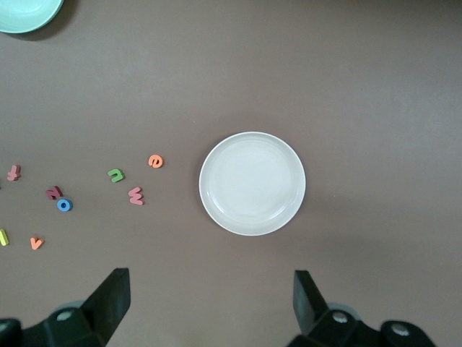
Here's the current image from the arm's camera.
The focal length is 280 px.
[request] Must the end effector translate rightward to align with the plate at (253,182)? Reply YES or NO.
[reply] YES
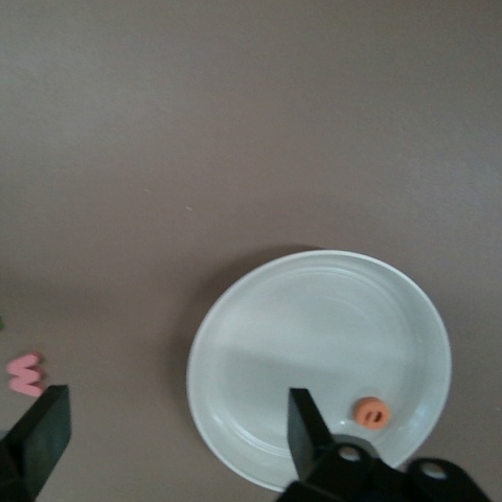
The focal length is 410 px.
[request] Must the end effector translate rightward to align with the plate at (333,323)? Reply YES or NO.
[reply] YES
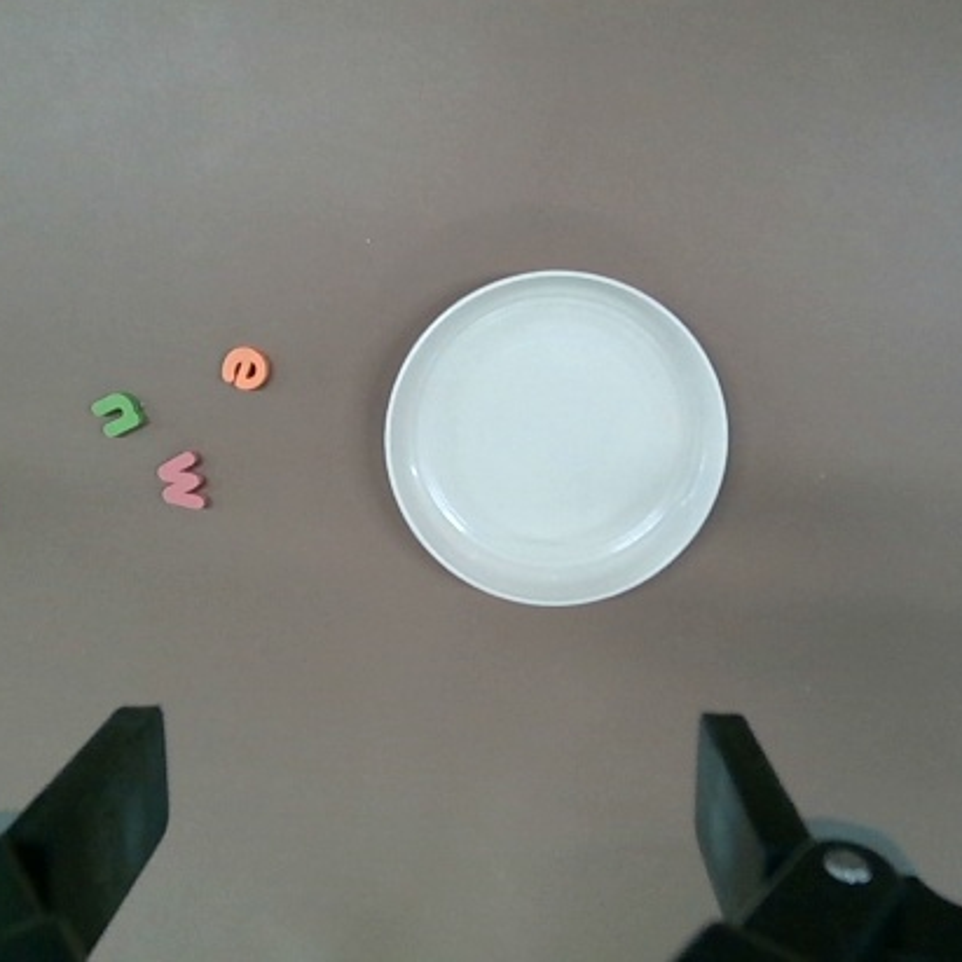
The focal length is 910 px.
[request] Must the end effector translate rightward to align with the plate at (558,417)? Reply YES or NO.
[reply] YES
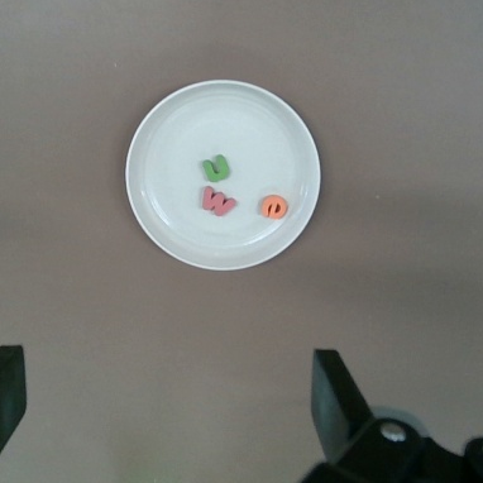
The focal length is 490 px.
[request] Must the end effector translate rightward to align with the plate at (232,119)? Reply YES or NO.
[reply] YES
